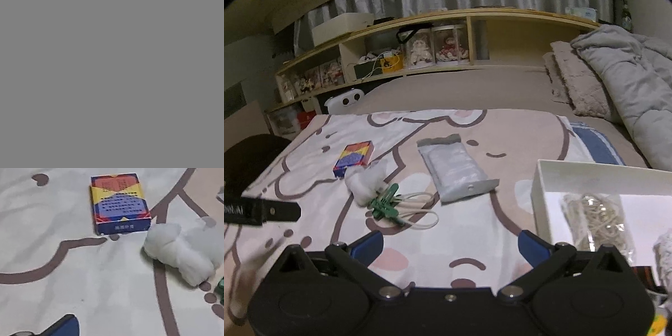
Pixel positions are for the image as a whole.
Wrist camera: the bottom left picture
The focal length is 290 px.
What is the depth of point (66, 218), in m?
0.312
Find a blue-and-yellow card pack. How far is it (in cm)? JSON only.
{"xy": [118, 204], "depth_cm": 31.8}
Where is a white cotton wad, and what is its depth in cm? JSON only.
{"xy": [180, 250], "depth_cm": 26.2}
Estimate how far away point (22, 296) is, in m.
0.238
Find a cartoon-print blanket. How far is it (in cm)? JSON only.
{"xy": [7, 217], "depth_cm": 29.6}
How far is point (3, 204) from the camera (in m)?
0.308
